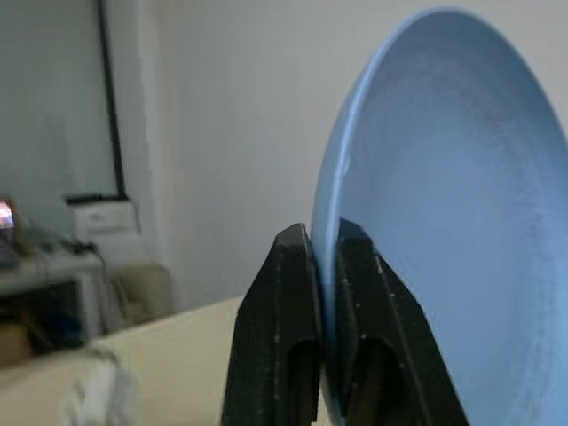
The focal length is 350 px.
Given point (294, 241) and point (508, 395), the farther one from the lens is point (508, 395).
Given point (504, 199) and point (444, 87), the farther one from the lens is point (504, 199).
Given point (397, 201) and point (502, 136), the farther one from the lens is point (502, 136).
Relative to the camera, point (534, 270) sits at a depth of 18.0 centimetres.
